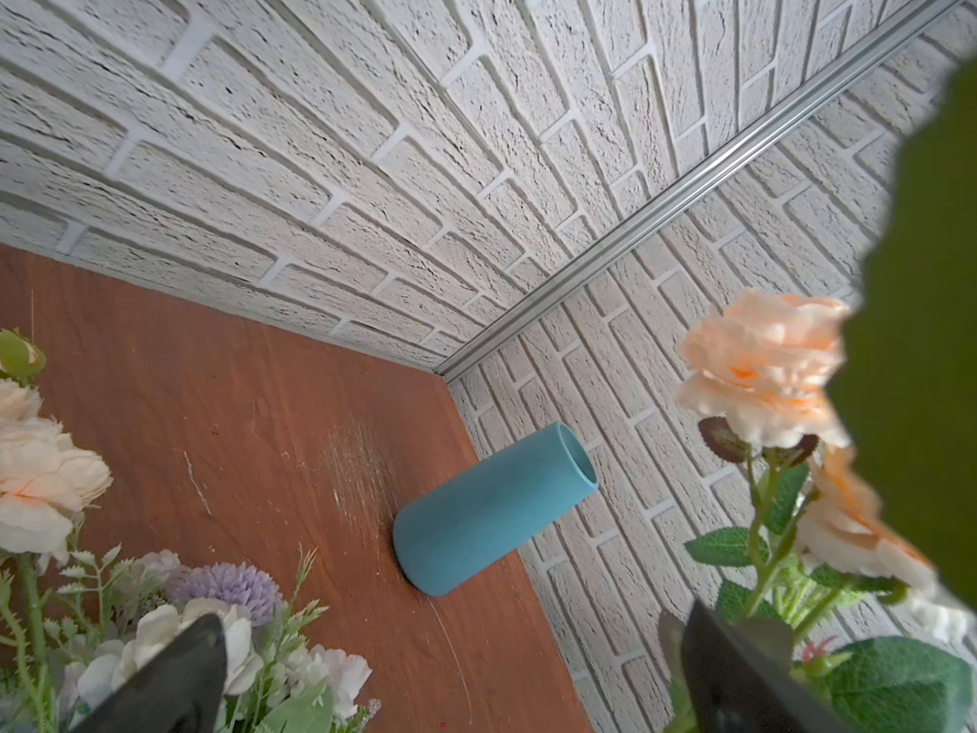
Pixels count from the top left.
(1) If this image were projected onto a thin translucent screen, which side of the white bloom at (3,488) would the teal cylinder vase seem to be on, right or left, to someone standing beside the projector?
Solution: Right
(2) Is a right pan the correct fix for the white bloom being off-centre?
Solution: No
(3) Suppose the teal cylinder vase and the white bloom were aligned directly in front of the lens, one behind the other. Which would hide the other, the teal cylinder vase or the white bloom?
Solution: The white bloom
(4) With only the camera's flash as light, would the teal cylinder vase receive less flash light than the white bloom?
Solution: Yes
